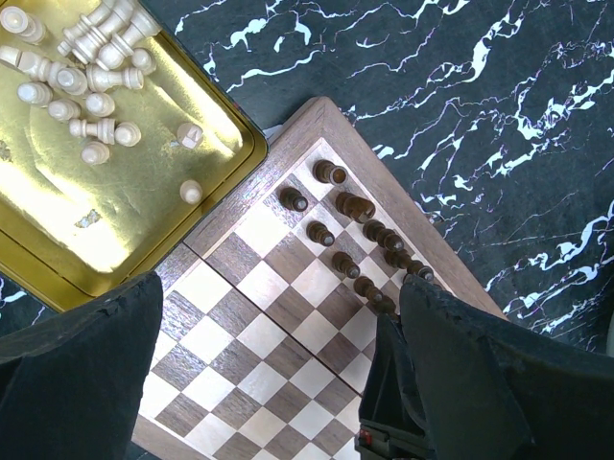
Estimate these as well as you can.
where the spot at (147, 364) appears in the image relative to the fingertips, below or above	below
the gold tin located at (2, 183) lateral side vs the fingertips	left
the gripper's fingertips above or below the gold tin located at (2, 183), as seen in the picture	below
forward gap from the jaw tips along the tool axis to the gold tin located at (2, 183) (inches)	5
